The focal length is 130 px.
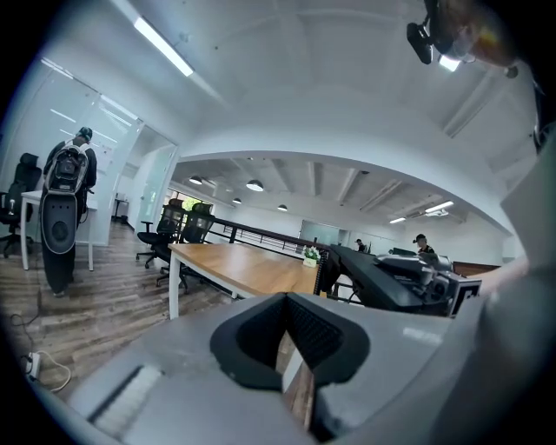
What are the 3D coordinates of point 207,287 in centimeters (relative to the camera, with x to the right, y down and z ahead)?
(-110.3, 92.2, 172.5)

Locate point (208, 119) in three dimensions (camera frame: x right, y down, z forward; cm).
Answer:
(-179.8, -270.3, 251.3)

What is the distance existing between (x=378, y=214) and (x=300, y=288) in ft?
22.597

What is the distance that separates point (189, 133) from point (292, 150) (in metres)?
2.852

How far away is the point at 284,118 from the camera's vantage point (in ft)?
6.175

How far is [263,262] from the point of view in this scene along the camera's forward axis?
103.9 cm

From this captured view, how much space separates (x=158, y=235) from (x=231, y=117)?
2.751m

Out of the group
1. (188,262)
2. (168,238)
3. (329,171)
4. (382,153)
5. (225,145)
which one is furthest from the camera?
(329,171)

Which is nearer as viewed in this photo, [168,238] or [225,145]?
[168,238]

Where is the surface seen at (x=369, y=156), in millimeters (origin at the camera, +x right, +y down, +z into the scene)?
(1199, -934, 1433)

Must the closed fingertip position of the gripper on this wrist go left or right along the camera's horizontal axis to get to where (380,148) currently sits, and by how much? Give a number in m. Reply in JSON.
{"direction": "right", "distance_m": 1.402}

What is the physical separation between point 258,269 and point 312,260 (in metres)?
0.626

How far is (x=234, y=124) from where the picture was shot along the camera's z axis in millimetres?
2195

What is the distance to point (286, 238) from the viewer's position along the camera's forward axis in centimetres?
167.7

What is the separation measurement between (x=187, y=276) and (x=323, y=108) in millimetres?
3625

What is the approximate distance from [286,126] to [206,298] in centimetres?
282.1

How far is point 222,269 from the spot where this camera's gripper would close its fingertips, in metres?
0.672

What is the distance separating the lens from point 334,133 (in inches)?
63.45

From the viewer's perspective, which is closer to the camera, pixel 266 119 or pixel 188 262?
pixel 188 262

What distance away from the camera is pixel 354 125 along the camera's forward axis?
1544 mm

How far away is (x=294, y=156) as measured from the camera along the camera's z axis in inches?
73.22

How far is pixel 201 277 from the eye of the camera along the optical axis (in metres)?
1.834

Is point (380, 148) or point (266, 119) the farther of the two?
point (266, 119)

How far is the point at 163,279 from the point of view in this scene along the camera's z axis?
141.9 centimetres

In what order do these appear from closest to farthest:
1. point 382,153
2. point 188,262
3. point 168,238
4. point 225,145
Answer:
point 188,262 < point 382,153 < point 168,238 < point 225,145

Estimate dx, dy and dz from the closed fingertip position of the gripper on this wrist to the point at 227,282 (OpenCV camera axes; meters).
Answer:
(-0.272, 0.229, 0.487)

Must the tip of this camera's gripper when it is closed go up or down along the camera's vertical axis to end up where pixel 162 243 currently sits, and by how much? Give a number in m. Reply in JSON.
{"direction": "down", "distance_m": 0.227}
